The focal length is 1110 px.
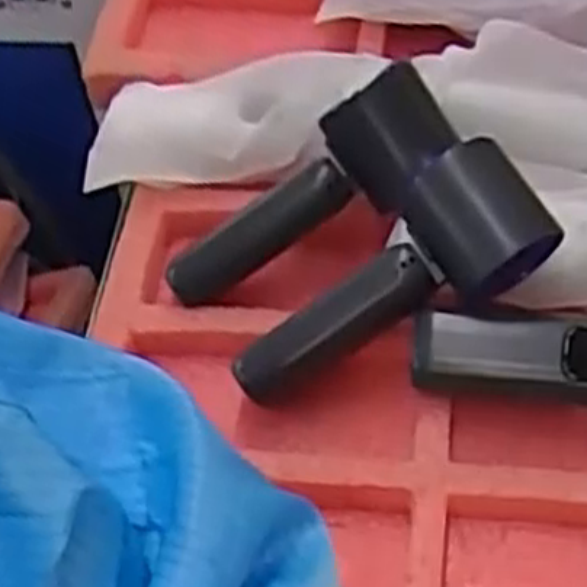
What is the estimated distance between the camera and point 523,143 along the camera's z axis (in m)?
0.54

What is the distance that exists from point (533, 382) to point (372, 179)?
0.13 meters

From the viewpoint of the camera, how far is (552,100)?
54.7 centimetres

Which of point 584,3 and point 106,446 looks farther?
point 584,3

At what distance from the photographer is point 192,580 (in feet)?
1.08

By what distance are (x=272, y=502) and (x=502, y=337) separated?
146 millimetres

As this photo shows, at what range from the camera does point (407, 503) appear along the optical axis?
0.46 m

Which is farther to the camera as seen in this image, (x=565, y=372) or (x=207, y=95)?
(x=207, y=95)

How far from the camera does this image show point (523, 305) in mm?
504

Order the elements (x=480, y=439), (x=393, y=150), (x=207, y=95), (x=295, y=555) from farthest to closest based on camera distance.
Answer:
1. (x=207, y=95)
2. (x=393, y=150)
3. (x=480, y=439)
4. (x=295, y=555)

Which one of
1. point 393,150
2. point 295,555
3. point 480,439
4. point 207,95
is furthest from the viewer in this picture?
point 207,95

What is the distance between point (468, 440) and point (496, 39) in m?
0.21

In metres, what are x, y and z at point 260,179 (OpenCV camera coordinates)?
(-0.015, -0.054, 0.548)

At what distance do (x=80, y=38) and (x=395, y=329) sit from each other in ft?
1.34

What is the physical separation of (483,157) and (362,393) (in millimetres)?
117

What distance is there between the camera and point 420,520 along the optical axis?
0.45 metres

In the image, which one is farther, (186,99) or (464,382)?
(186,99)

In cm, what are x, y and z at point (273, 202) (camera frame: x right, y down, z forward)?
(-0.9, -4.2, 53.9)

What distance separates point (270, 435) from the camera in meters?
0.50

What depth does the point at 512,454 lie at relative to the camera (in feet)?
1.53

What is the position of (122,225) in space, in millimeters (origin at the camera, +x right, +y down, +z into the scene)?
(-85, -33, 576)

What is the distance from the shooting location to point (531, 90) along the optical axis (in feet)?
1.80

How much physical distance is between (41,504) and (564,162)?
0.33 metres
